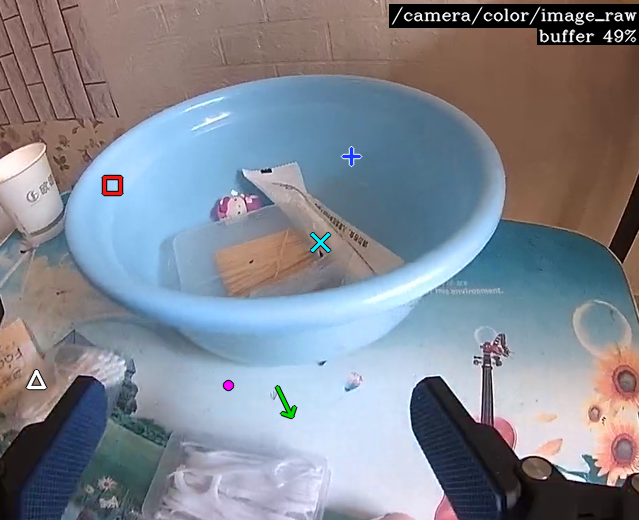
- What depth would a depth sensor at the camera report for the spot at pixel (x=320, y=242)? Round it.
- About 28 centimetres
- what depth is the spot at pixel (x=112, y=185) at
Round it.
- About 26 centimetres
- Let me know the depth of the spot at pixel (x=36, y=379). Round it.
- About 22 centimetres
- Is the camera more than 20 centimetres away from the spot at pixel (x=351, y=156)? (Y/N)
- Y
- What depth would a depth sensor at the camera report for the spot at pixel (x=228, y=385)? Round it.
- About 24 centimetres
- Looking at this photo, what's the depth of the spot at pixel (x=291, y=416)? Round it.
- About 22 centimetres
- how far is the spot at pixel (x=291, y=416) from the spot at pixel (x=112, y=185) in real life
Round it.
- About 19 centimetres
